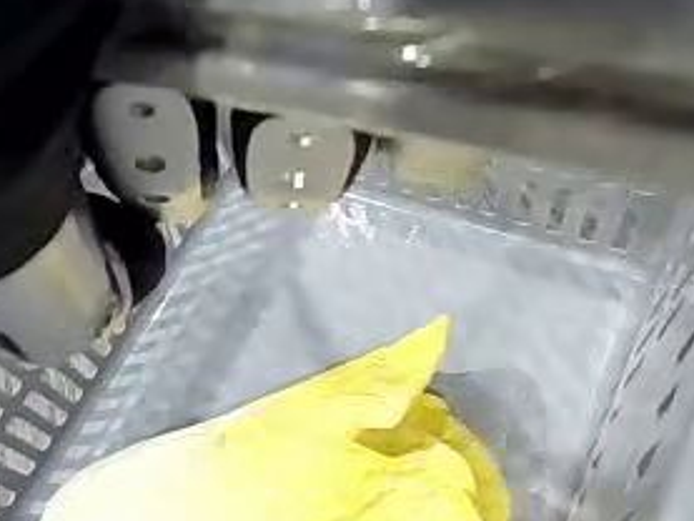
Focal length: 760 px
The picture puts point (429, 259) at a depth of 0.37 meters.
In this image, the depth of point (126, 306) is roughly 0.11 meters.
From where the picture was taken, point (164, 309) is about 0.35 meters away.
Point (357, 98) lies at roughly 0.06 meters from the camera.
